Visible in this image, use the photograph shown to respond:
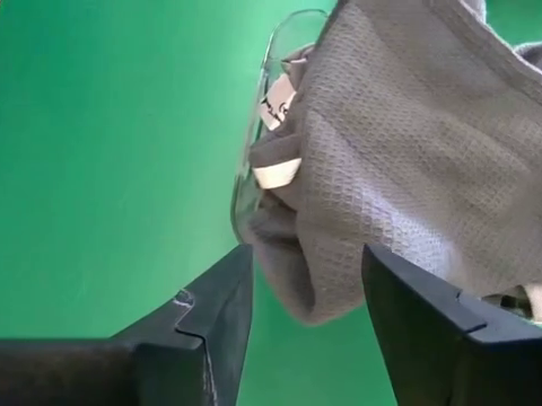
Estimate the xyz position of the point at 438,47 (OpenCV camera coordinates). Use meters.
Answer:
(0.088, -0.081, 0.188)

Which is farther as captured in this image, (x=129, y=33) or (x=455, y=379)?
(x=129, y=33)

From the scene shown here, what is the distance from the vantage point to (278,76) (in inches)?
9.57

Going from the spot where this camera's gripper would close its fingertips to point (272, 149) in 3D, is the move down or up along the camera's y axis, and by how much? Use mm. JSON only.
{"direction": "up", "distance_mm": 49}

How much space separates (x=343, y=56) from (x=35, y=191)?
26.3 centimetres

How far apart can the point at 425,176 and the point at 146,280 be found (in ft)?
0.71

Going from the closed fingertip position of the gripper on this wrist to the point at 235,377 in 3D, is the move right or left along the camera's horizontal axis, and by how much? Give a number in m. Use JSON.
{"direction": "left", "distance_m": 0.022}

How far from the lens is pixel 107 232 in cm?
29.4

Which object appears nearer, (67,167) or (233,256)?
(233,256)

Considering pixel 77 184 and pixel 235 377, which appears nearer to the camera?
pixel 235 377

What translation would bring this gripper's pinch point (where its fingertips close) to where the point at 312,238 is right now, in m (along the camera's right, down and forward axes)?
(0.003, -0.004, 0.046)

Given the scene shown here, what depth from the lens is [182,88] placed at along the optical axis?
0.33 m

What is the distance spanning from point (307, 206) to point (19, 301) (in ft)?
0.81

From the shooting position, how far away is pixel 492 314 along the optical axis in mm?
64

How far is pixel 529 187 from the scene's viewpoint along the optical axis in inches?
7.49

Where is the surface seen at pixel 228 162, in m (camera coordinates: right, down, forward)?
(-0.036, -0.034, 0.316)

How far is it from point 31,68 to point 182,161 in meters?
0.16

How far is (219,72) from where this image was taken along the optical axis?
33.9 centimetres

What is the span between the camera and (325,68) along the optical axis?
0.570 ft

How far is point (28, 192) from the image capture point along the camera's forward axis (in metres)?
0.30

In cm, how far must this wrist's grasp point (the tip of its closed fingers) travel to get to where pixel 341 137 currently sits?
8.1

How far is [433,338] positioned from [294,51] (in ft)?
0.74

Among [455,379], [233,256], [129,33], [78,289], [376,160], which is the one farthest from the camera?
[129,33]

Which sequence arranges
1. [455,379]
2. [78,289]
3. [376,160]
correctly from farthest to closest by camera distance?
[78,289], [376,160], [455,379]

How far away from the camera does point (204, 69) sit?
1.112 feet

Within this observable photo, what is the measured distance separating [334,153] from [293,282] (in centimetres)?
6.4

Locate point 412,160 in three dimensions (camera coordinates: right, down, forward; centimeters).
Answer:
(7.1, -2.1, 18.2)
